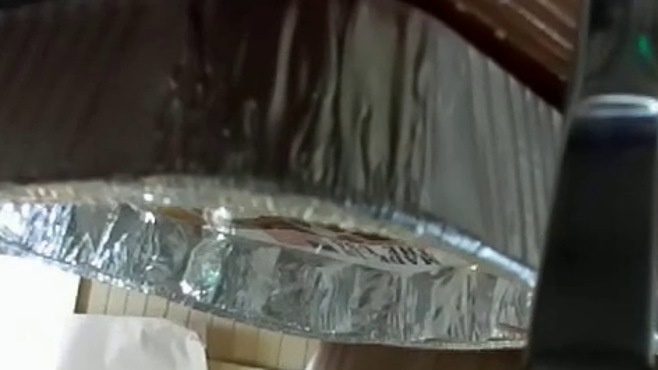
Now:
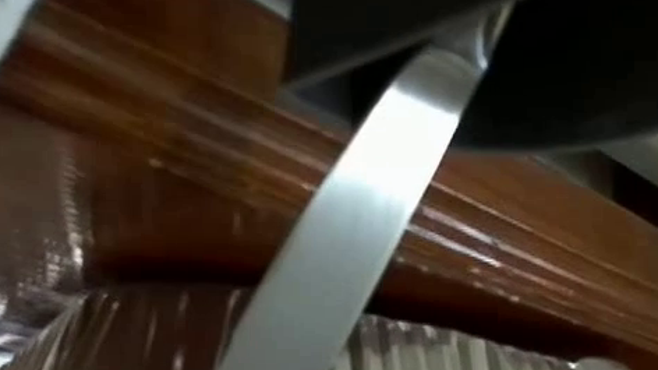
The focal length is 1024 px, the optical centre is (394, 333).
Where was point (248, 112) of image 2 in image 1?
out of view
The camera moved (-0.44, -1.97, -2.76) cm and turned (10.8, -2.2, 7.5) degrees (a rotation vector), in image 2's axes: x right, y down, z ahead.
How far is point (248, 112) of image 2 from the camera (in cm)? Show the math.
Match in image 1: out of view, so can't triangulate
Depth by eye ≈ 20.8 cm
